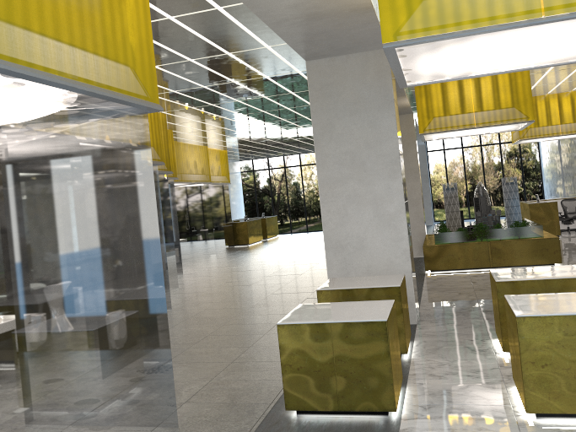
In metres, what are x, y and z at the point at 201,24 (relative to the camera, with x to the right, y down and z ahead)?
(-1.54, -3.43, 12.74)

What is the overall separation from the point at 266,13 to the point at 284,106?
50.9 feet

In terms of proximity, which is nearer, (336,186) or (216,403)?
(216,403)

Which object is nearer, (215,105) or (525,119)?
(525,119)

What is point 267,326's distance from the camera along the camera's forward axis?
50.2 ft

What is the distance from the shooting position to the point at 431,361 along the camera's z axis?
1139cm

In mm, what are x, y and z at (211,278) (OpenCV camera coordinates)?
(-2860, 2284, 26467)

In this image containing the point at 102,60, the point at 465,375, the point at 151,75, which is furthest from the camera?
the point at 465,375

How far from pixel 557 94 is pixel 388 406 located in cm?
2607

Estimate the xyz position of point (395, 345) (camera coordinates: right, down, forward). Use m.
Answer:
(1.29, 1.61, 9.38)

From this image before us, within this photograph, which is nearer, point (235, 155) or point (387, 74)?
point (387, 74)

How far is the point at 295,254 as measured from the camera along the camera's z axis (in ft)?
113

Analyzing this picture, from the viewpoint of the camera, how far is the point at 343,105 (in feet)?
48.0

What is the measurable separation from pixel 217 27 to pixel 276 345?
5917mm

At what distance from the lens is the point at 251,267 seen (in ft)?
96.1

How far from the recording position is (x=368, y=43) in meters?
13.7

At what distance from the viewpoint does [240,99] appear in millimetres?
22828

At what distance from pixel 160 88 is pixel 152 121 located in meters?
1.04

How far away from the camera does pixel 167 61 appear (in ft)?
50.9

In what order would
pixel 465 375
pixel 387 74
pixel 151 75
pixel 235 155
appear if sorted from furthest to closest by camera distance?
pixel 235 155, pixel 387 74, pixel 465 375, pixel 151 75

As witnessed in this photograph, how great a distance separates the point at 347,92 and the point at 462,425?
310 inches

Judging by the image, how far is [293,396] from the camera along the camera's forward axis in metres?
8.82

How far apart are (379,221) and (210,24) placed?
5.04 meters
